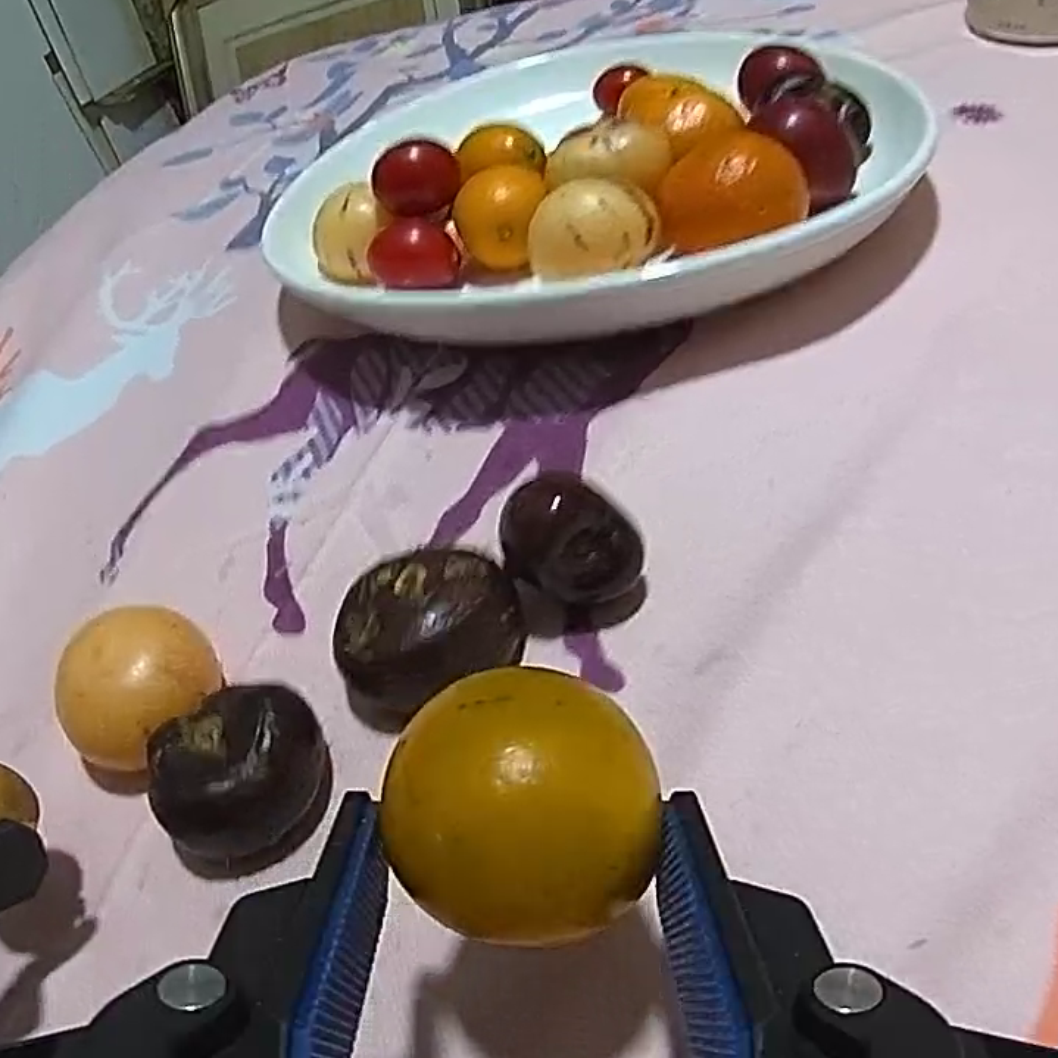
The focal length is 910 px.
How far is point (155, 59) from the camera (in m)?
1.44
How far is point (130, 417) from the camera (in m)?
0.33
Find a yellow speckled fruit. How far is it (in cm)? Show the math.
Pixel: (521, 811)
Opposite edges: (380, 806), (659, 806)
Span in pixels = 659 - 380 = 279 px
Real span ≈ 3.7 cm
Depth = focal length * real span / span in pixels = 910 * 3.7 / 279 = 12.1 cm
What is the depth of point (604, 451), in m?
0.24
